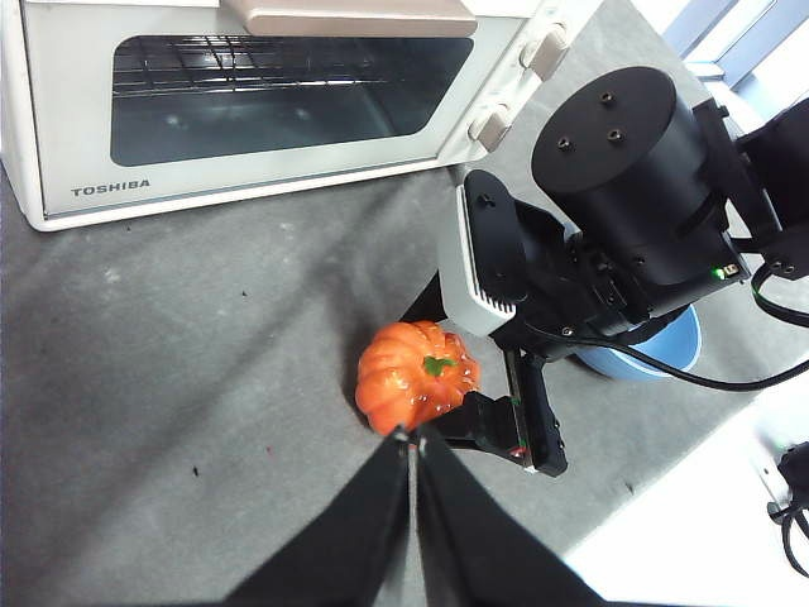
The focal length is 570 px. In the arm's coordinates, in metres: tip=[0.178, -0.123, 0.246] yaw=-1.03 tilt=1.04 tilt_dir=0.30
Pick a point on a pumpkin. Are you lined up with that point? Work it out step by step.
Pumpkin: pixel (417, 374)
Spot straight below the gripper: (254, 597)
Error right in the picture ~ 0.071 m
Error up in the picture ~ 0.118 m
Picture right, in the arm's axes = (cos(yaw), sin(yaw)) = (cos(-1.03), sin(-1.03)) = (0.515, -0.857)
Picture up, in the arm's axes = (-sin(yaw), cos(yaw)) = (0.857, 0.515)
Move = error right * picture right + error up * picture up = 0.071 * (0.515, -0.857) + 0.118 * (0.857, 0.515) = (0.138, 0.000) m
Target = tip + move = (0.178, -0.123) + (0.138, 0.000) = (0.316, -0.123) m
Distance to move = sqrt(0.138**2 + 0.000**2) = 0.138 m
Lined up (within 0.02 m)? 0.138 >= 0.02, so no
